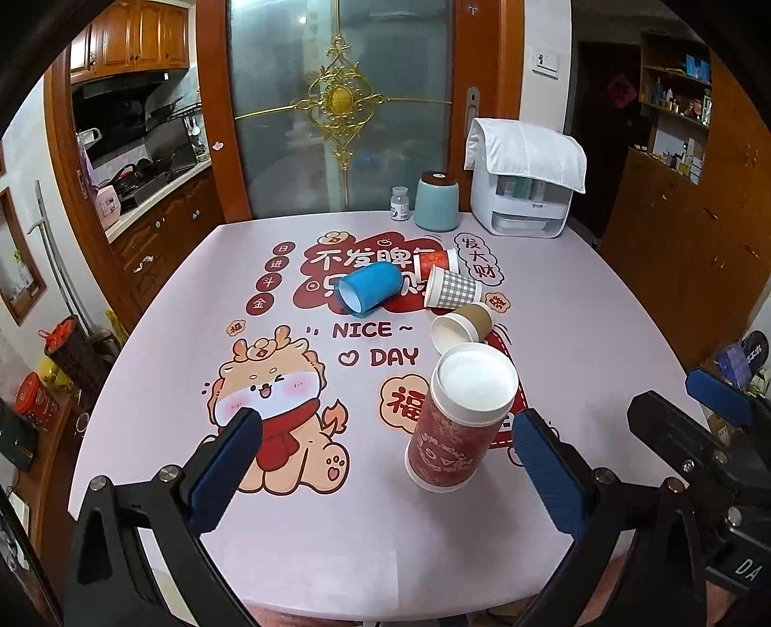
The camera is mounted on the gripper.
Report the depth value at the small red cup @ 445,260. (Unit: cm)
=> 51.1 centimeters
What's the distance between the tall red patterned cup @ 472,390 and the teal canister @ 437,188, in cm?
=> 57.5 centimeters
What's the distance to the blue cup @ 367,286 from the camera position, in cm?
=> 47.2 centimeters
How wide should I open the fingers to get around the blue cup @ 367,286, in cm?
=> 6.6 centimeters
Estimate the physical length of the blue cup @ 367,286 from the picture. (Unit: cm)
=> 11.3 centimeters
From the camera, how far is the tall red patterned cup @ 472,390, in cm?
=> 19.9 centimeters
